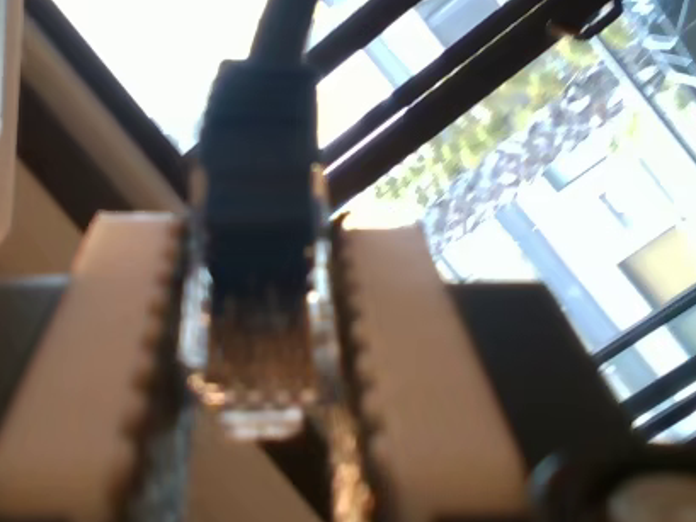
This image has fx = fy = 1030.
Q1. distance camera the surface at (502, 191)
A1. 3.55 meters

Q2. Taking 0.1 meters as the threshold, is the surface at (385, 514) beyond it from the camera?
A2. No

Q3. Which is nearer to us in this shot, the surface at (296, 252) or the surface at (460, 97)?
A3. The surface at (296, 252)

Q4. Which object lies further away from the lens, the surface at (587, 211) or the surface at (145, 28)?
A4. The surface at (587, 211)

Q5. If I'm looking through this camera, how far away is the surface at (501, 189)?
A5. 3.54 meters

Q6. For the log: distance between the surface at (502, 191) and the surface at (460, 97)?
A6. 1.12 meters

